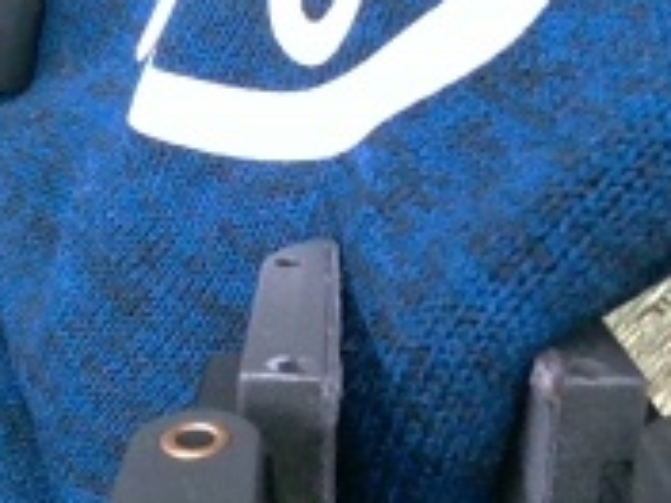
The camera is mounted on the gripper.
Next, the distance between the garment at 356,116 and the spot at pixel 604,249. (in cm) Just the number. 3.6
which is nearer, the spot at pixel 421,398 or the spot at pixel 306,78 spot at pixel 421,398
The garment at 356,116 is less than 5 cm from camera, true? nope
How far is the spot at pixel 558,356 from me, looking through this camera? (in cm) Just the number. 7.9
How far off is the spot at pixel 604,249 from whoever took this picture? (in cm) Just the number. 7.8
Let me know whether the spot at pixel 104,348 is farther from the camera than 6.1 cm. yep
